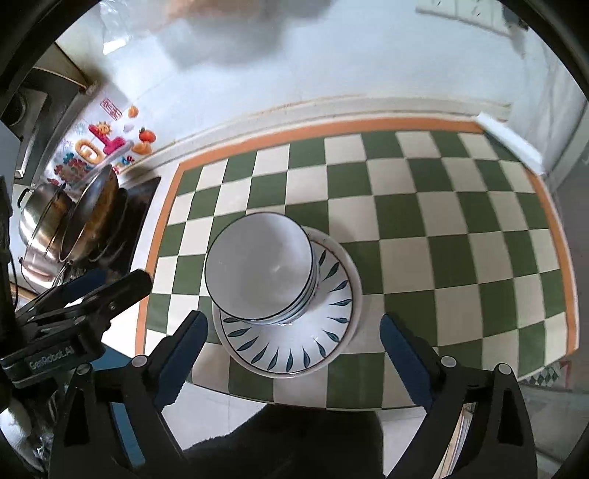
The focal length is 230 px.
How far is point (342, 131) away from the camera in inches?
16.60

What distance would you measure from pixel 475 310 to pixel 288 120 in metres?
0.53

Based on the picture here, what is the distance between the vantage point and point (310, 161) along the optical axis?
1.339 feet

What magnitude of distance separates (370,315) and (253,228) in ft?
0.61

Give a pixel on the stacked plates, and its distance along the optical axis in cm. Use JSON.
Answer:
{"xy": [294, 343], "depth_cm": 26.5}

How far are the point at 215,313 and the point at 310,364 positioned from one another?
0.15 m

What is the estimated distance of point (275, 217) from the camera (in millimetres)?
219

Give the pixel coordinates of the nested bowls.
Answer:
(261, 273)

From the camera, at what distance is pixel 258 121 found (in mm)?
473

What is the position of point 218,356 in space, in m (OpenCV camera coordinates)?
(-0.116, 0.165, 0.307)

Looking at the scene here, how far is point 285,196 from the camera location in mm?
391

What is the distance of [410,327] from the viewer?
0.837 feet

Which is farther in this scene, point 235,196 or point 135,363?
point 235,196

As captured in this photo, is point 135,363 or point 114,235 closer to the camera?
point 135,363

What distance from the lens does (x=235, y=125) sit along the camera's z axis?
0.48m

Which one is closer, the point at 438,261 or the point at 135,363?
the point at 135,363

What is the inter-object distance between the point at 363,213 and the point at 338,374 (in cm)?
23.7

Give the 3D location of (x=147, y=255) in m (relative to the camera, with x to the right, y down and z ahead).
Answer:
(-0.336, 0.014, 0.438)

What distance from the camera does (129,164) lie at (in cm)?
57.9
